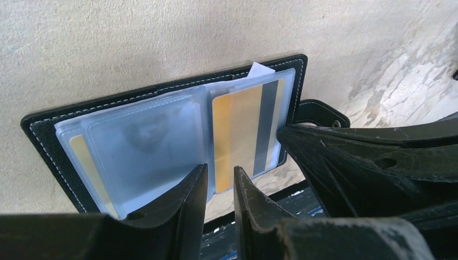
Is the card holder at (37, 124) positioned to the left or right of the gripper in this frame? Hmm, left.
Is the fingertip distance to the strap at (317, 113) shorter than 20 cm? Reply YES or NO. YES
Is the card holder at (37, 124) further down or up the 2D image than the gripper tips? The card holder at (37, 124) is further up in the 2D image.
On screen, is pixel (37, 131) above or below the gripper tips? Pixel (37, 131) appears above the gripper tips in the picture.
